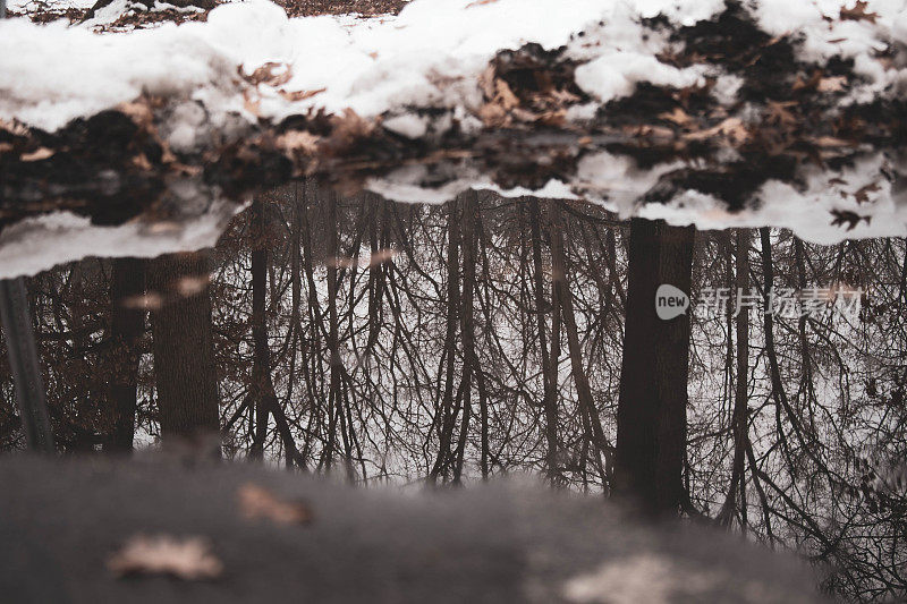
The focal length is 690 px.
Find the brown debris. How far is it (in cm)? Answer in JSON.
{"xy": [167, 558], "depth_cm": 62.2}
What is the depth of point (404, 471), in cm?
79.9
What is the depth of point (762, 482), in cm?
82.9
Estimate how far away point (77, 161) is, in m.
0.63
